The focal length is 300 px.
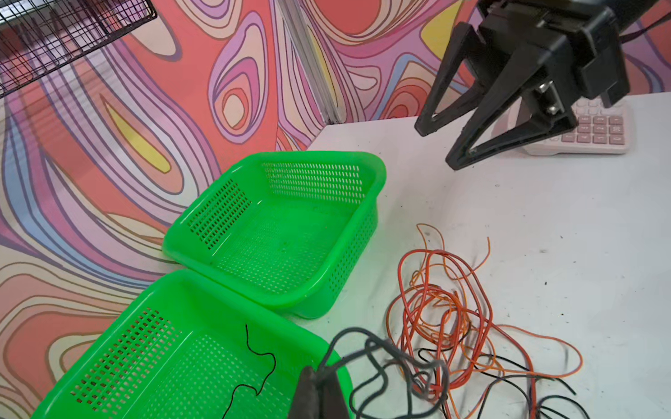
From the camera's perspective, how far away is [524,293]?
349 mm

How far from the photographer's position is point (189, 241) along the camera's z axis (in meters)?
0.558

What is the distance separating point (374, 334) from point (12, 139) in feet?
1.768

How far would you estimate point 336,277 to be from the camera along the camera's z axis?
39.7cm

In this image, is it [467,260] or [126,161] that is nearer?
[467,260]

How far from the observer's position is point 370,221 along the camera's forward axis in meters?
0.456

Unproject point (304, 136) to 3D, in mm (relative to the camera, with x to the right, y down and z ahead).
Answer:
(-89, -186, 829)

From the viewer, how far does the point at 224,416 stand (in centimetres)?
35.0

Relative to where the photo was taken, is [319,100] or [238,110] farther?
[319,100]

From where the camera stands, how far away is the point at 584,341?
30.0cm

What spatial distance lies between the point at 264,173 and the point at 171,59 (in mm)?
260

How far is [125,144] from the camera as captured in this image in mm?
491

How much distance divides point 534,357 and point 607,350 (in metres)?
0.057

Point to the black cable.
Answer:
(352, 330)

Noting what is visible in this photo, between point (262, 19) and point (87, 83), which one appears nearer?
point (87, 83)

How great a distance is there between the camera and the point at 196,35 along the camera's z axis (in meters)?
0.573

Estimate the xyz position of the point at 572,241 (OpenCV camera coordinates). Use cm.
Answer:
(27.4, 3.5, 37.2)

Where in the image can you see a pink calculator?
(582, 132)

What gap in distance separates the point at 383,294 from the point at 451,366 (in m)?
0.112
